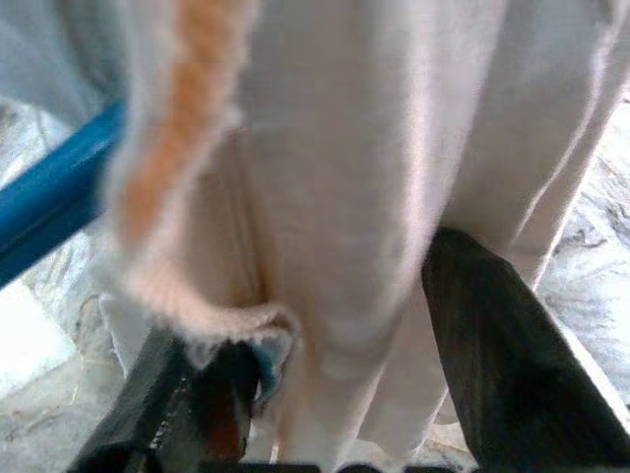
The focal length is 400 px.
depth reading for point (431,178): 72 mm
depth reading for point (612,86): 73 mm
depth reading for point (436,187): 75 mm
depth reading for point (310,208): 66 mm
depth reading for point (546,17): 65 mm
depth reading for point (319,175): 63 mm
